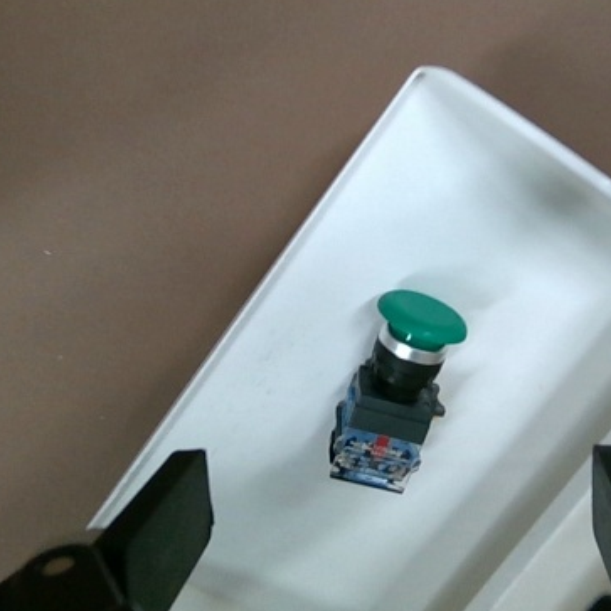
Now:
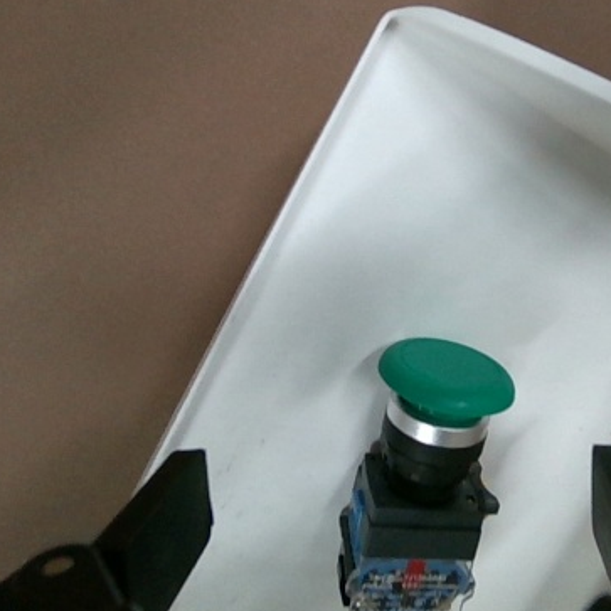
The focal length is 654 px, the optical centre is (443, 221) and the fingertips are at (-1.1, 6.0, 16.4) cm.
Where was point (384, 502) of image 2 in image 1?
[367, 393]
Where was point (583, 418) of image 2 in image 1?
[520, 369]
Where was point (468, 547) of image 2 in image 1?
[420, 435]
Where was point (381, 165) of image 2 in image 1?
[400, 170]
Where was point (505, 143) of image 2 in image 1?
[492, 170]
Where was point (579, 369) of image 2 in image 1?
[522, 334]
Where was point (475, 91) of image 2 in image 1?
[475, 130]
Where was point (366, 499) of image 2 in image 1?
[355, 391]
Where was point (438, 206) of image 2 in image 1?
[437, 204]
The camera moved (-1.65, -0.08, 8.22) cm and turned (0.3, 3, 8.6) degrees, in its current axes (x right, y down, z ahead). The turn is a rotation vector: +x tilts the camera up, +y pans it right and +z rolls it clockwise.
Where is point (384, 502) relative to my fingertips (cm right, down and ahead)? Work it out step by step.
Same point in image 1: (367, 393)
Lens distortion: small
With the camera's turn undone = (367, 393) rotated by (-0.3, -3, -8.6) degrees = (359, 410)
Parallax in y = 410 - 502 = -92 px
Pixels from centre = 410 - 221 = 189 px
Depth = (focal length × move down - pixels from centre × move ahead) / parallax = (654 × (-0.08) - 189 × 8.22) / (-92) = (-52.32 - 1553.58) / (-92) = -1605.9 / (-92) = 17.5 cm
Right of the camera = (x - centre x) × depth / focal length = (384 - 443) × 17.5 / 654 = -1.6 cm
Down from the camera = (y - centre y) × depth / focal length = (502 - 221) × 17.5 / 654 = 7.5 cm
Offset = (right, down, depth) - fingertips = (-1.6, 7.5, 17.5) - (-1.1, 6.0, 16.4) = (-0.5, 1.5, 1.1) cm
Between the fingers? maybe
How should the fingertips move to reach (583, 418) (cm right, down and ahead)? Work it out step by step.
Same point in image 1: (520, 369)
Lens distortion: small
With the camera's turn undone = (520, 369) rotated by (-0.3, -3, -8.6) degrees = (507, 361)
Parallax in x = 507 - 583 = -76 px
Pixels from centre = 507 - 443 = 64 px
Depth = (focal length × move right - pixels from centre × move ahead) / parallax = (654 × (-1.65) - 64 × 8.22) / (-76) = (-1079.1 - 526.08) / (-76) = -1605.18 / (-76) = 21.1 cm
Right of the camera = (x - centre x) × depth / focal length = (583 - 443) × 21.1 / 654 = 4.5 cm
Down from the camera = (y - centre y) × depth / focal length = (418 - 221) × 21.1 / 654 = 6.4 cm
Offset = (right, down, depth) - fingertips = (4.5, 6.4, 21.1) - (-1.1, 6.0, 16.4) = (5.6, 0.4, 4.7) cm
Between the fingers? no
